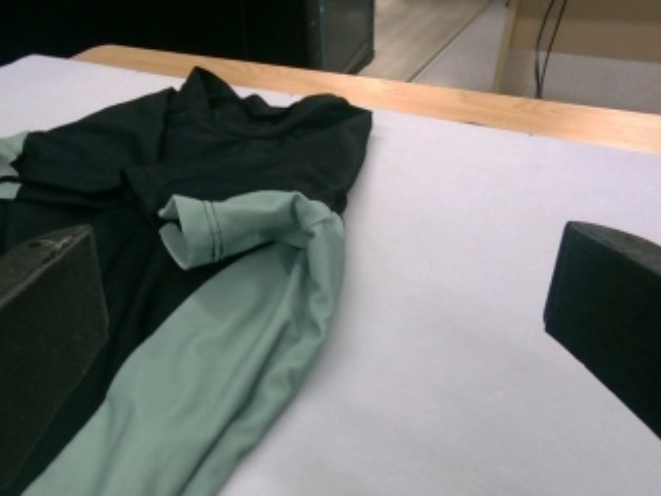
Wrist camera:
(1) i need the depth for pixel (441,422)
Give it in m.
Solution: 0.181 m
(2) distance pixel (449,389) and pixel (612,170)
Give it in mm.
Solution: 198 mm
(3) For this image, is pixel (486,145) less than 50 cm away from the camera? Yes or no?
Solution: yes
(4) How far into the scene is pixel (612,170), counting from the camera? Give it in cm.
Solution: 29.8 cm
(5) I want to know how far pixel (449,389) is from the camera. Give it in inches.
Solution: 7.5 in
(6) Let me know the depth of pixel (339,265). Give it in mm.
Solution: 215 mm
